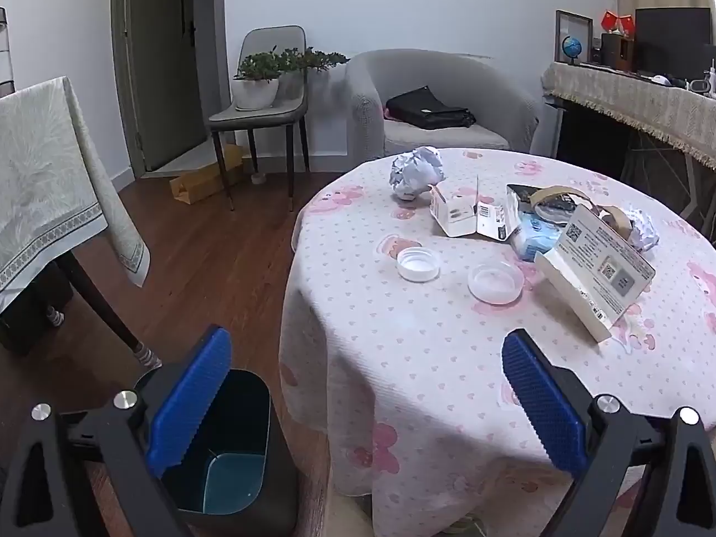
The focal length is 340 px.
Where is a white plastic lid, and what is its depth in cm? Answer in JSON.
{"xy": [417, 264], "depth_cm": 24.8}
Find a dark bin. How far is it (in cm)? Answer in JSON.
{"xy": [235, 480], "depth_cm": 50.0}
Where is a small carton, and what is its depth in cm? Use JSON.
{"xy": [464, 209], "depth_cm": 32.1}
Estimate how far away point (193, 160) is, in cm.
221.9
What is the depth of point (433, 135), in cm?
118.9
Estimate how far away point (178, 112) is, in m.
2.321
